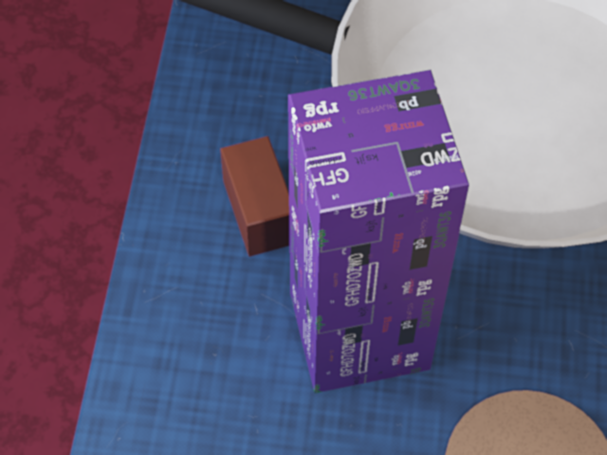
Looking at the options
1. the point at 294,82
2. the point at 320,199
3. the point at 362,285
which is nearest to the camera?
the point at 320,199

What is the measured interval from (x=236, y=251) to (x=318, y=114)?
0.208m

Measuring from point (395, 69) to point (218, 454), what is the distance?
0.278 metres

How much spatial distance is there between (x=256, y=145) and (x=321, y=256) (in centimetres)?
18.9

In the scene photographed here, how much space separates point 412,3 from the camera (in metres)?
0.858

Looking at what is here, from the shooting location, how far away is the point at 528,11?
0.873 meters

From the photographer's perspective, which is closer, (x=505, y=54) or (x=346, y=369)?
(x=346, y=369)

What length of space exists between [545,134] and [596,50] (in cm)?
7.6

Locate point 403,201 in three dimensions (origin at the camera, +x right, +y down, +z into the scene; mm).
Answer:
(43, -11, 577)

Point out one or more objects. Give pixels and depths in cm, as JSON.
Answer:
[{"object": "block", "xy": [257, 194], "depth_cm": 76.1}]

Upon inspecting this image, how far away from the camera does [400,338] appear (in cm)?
70.2

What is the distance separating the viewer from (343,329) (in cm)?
67.6

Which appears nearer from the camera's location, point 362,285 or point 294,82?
point 362,285

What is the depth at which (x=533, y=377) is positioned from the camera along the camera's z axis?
2.448 ft

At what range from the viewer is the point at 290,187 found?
2.175ft

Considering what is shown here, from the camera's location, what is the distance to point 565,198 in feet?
2.627

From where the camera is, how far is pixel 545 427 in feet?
2.384

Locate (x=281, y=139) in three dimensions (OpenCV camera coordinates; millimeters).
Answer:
(-14, -55, 826)
